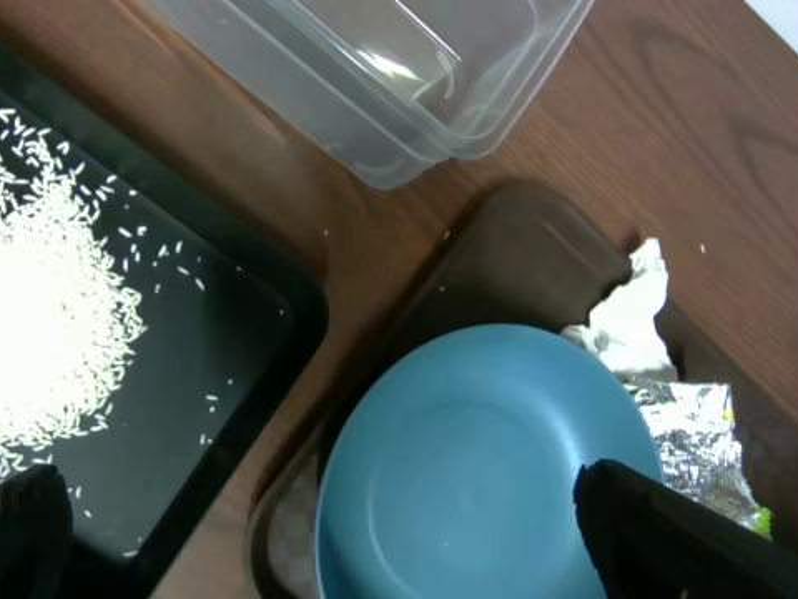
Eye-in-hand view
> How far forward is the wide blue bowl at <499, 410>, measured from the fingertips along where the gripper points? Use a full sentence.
The fingertips would draw level with the wide blue bowl at <499, 410> after a forward move of 19.1 cm.
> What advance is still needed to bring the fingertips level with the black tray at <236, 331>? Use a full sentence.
In the pointing direction, the distance still to close between the jaws and the black tray at <236, 331> is 18.3 cm.
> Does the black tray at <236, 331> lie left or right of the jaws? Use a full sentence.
For alignment with the black tray at <236, 331>, the direction of travel is left.
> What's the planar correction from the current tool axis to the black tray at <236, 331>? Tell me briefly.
Shift 4.4 cm to the left and 7.1 cm down.
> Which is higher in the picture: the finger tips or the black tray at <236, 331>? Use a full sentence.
The black tray at <236, 331> is higher in the picture.
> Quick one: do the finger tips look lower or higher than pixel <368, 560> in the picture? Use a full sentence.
The finger tips are higher in the picture.
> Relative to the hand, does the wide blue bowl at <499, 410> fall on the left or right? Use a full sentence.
The side of the gripper that the wide blue bowl at <499, 410> is on is the right.
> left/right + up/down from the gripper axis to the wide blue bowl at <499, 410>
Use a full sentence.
It's 10.8 cm to the right and 12.9 cm down in the gripper's frame.
